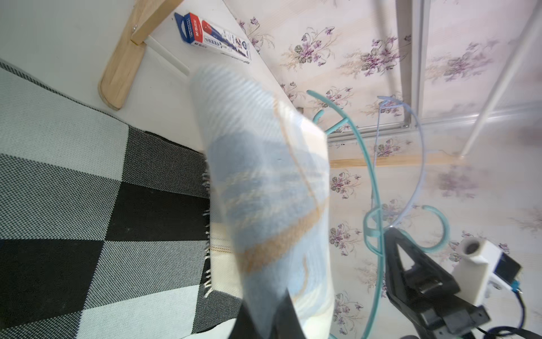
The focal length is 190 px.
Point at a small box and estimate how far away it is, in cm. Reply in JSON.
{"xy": [202, 33], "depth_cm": 37.7}
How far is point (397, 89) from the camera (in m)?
0.64
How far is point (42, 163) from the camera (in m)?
0.20
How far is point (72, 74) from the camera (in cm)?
23.2
